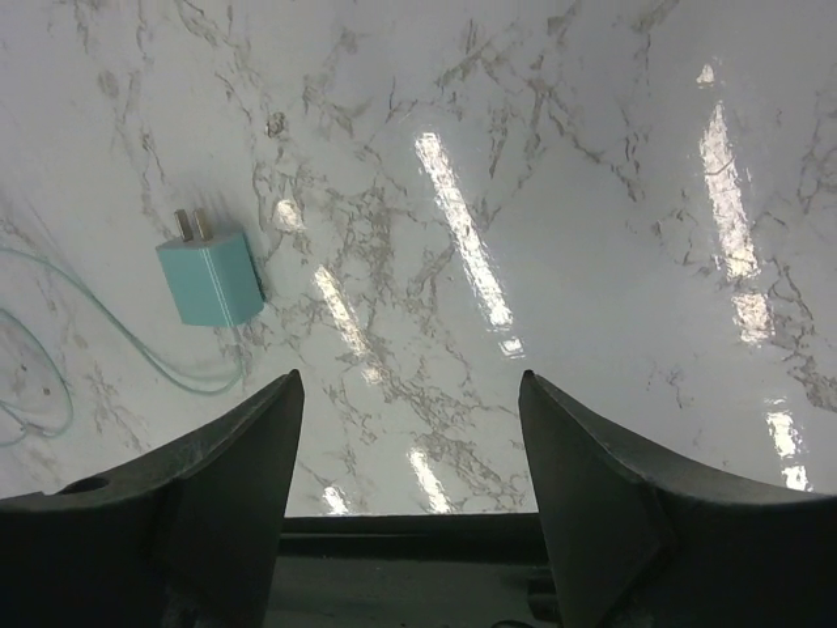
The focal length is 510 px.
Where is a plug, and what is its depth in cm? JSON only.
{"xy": [211, 274], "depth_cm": 24.3}
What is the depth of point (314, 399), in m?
0.294
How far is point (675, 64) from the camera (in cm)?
16.0
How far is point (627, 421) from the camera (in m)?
0.225
